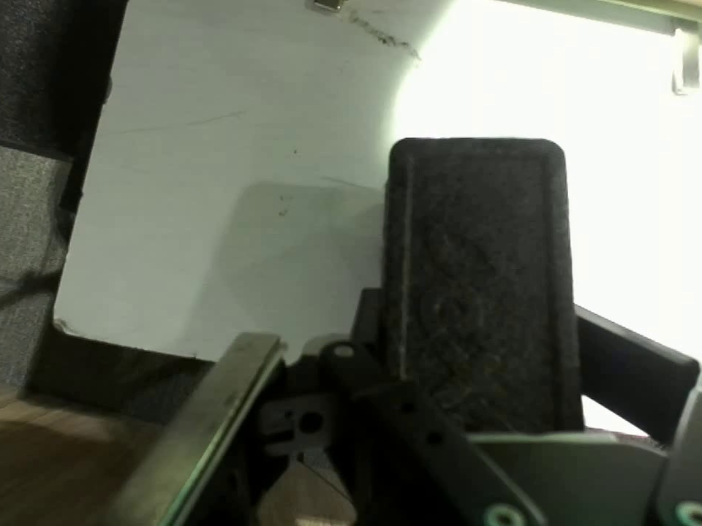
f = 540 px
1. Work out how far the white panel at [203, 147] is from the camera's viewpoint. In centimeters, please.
19.9
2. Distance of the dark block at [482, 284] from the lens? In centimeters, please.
14.0
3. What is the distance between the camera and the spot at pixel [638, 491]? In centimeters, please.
7.9
